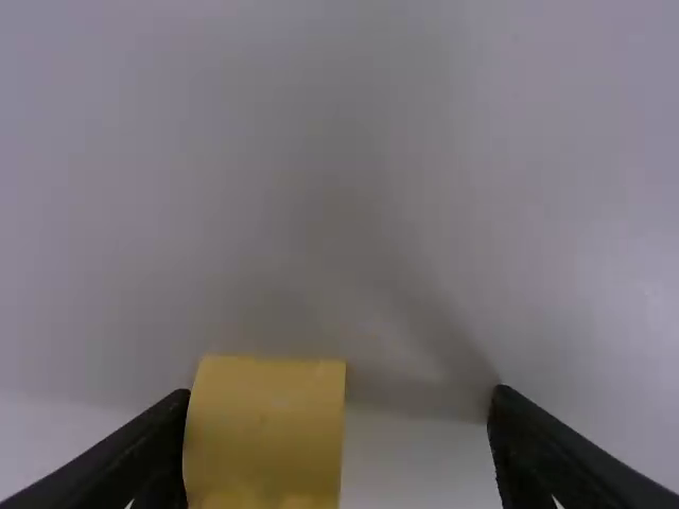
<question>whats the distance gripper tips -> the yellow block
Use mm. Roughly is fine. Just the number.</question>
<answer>20</answer>
